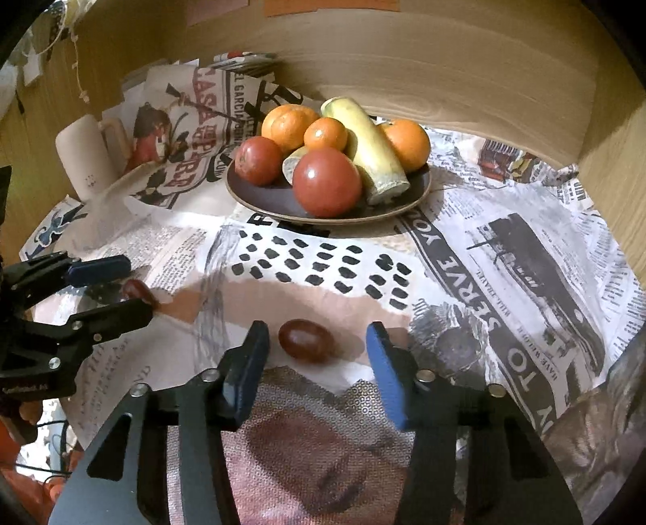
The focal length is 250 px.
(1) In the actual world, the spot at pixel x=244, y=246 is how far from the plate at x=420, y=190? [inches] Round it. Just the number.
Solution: 6
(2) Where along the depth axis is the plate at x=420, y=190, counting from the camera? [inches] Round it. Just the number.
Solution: 7
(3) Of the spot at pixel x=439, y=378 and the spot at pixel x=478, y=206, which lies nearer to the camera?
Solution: spot at pixel x=439, y=378
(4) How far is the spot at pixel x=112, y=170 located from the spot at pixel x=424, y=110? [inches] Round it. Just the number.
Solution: 20
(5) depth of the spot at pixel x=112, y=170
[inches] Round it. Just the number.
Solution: 12
